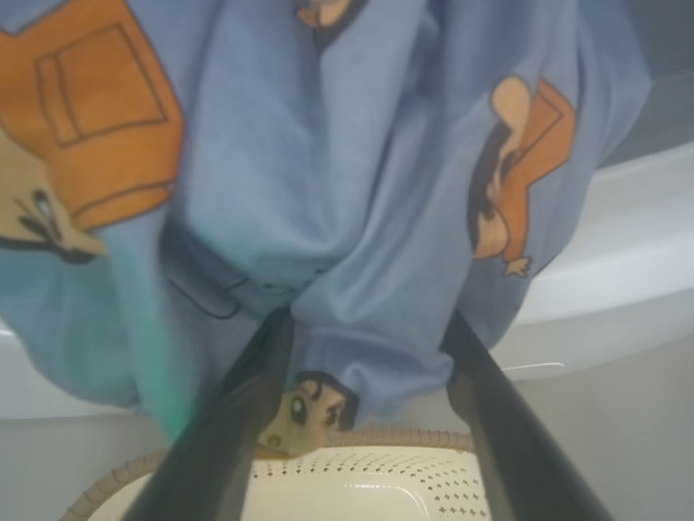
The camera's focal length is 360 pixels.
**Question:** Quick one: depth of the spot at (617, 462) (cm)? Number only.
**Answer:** 34.6

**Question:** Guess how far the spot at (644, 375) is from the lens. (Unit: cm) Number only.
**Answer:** 39.8

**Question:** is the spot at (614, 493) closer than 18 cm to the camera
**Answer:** No.

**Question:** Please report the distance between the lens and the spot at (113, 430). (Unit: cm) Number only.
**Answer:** 31.6

